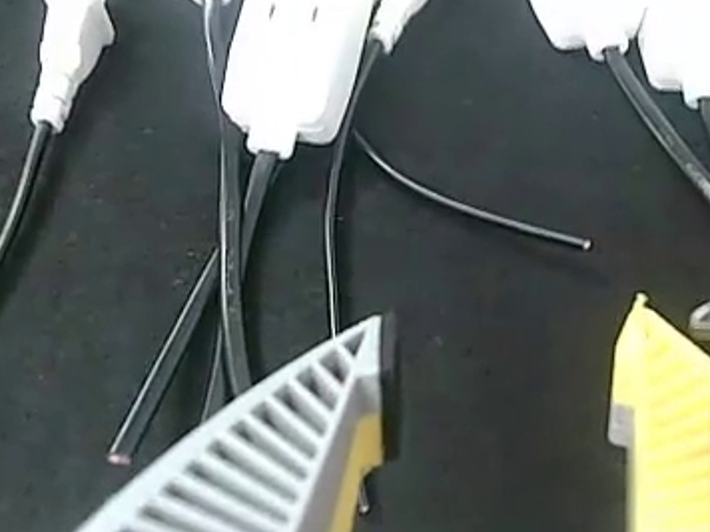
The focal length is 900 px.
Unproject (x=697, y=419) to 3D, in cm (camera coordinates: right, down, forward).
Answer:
(3.9, 1.8, 10.4)

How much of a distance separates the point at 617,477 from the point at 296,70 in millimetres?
128

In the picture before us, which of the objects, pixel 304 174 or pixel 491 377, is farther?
pixel 304 174

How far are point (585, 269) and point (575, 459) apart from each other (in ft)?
0.163

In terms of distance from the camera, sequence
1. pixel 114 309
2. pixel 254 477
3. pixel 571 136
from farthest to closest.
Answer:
pixel 571 136
pixel 114 309
pixel 254 477

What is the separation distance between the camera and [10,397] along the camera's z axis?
216 millimetres

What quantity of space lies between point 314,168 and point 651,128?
97 mm

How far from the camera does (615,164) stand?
0.814ft

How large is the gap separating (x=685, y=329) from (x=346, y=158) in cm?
10.0

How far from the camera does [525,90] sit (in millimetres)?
260

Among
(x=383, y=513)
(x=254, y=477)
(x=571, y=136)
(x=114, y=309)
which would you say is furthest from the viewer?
(x=571, y=136)

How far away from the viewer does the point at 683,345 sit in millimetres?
117

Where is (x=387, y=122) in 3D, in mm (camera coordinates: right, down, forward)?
(9, -40, 253)

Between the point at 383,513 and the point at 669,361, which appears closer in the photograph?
the point at 669,361

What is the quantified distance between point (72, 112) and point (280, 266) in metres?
0.074

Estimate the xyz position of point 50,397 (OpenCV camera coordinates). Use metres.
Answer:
(-0.068, 0.029, 0.216)

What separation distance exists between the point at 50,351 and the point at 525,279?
0.115m

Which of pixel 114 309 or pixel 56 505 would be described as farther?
pixel 114 309

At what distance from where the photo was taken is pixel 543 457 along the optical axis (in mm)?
210

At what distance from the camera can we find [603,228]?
23.9 centimetres

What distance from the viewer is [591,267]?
0.765 ft

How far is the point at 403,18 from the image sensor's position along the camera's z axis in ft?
0.866

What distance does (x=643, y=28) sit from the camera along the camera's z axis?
262 mm
